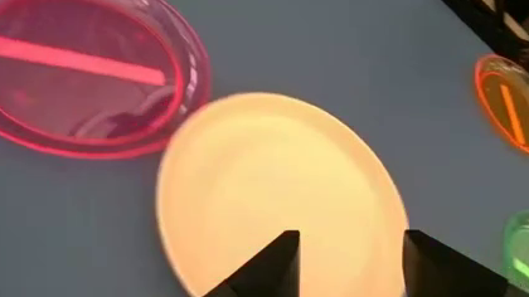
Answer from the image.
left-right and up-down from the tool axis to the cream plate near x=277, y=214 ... left by 3.5 cm; down by 7.0 cm
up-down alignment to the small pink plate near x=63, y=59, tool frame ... up by 3.7 cm
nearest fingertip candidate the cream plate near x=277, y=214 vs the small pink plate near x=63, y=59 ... the cream plate
